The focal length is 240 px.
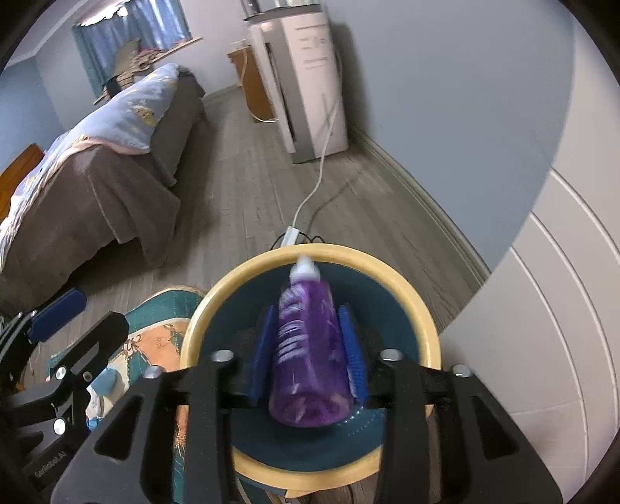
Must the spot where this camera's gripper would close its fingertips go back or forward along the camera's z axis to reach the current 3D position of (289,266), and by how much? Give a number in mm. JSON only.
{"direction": "forward", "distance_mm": 151}

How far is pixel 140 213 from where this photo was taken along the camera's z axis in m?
0.605

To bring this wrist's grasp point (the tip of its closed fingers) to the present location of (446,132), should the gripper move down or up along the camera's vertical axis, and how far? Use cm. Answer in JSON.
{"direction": "up", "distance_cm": 28.6}

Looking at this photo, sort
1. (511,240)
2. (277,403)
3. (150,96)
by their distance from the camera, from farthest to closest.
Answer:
(150,96)
(511,240)
(277,403)

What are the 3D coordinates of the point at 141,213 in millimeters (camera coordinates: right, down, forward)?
(-518, -127, 608)

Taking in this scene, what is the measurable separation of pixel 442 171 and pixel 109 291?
115.0 centimetres

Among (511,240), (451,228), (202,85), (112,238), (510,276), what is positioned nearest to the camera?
(510,276)

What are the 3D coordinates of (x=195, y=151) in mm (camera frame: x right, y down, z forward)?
(-673, -618, 1236)

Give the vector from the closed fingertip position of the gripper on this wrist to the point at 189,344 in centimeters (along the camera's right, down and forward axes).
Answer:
(-12.7, 6.1, 9.1)

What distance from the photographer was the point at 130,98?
1.967ft

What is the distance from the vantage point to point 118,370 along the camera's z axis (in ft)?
0.800

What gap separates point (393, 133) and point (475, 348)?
23.22 inches

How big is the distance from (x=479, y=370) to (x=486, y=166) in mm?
336

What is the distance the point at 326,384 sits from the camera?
76 mm

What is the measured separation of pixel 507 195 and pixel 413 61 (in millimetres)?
340

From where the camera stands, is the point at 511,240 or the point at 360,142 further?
the point at 360,142

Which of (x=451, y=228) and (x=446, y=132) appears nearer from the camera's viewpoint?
(x=446, y=132)

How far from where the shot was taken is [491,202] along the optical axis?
335 mm

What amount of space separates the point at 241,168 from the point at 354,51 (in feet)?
2.156

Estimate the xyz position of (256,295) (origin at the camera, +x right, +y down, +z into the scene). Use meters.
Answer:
(-0.062, 0.051, 0.288)

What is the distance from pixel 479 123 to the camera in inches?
11.07

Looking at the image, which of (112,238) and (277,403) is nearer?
(277,403)

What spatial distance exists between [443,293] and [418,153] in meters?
0.347

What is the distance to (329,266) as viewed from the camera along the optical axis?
0.273 meters

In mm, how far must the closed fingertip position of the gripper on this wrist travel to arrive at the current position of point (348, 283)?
158

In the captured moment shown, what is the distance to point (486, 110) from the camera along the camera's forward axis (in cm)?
25.1

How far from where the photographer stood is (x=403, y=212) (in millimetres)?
626
